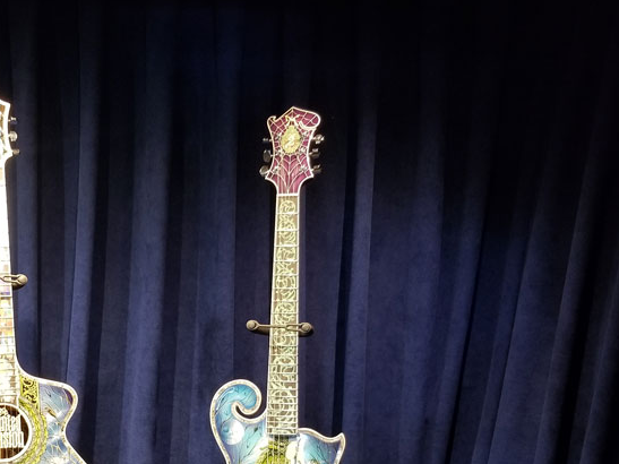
Operator: What's the depth to the guitar neck near column 284, row 318 (feet)? Format: JSON
Robot: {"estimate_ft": 7.0}
Operator: How far away does point column 329, row 301 sit from the point where this was shot (feet)? Format: JSON
Robot: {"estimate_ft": 8.0}
Operator: Is point column 610, row 9 further away from the camera than point column 169, row 217? Format: JSON
Robot: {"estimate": false}
Operator: 18ft — is point column 221, row 35 closer than that to the camera? Format: JSON
Robot: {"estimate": true}
